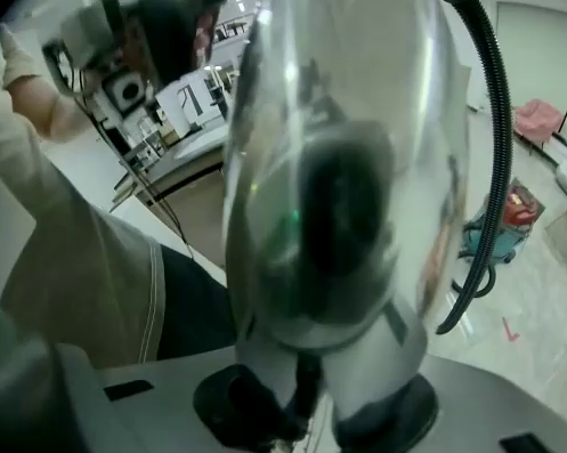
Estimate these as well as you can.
Which is nearer to the camera, would you say: the spot at 199,180 or the spot at 201,243? the spot at 199,180
Which is nearer to the camera, would you say: the spot at 445,354 or the spot at 467,256? the spot at 445,354
Which is nearer to the camera, would you say: the spot at 456,334 or the spot at 459,271? the spot at 456,334
How far is the spot at 458,265 from me, looking through this camera? Answer in millimeters. 666 millimeters
What's the straight distance from the spot at 456,334 over to the spot at 458,265? Answer in millimeters. 403 millimeters
